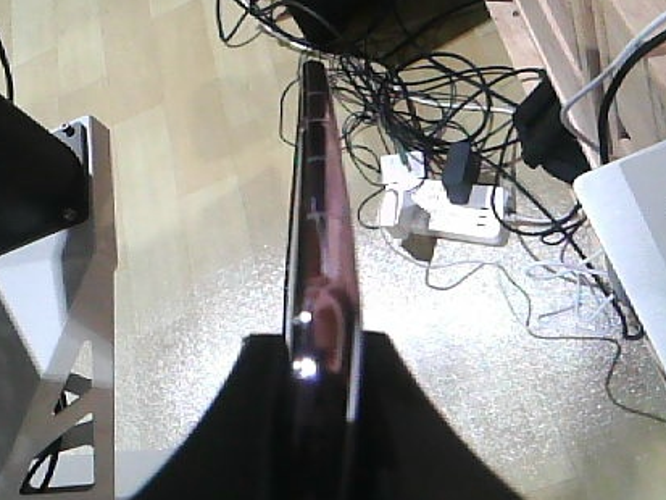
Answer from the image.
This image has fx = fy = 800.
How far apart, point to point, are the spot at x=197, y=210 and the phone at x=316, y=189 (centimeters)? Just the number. 144.6
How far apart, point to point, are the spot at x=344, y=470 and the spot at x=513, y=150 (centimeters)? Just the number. 127.7
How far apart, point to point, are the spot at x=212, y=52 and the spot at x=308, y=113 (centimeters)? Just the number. 165.0
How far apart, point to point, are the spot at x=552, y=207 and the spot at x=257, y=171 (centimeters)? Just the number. 56.8
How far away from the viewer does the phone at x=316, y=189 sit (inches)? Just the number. 4.7
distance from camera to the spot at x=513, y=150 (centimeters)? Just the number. 131.8
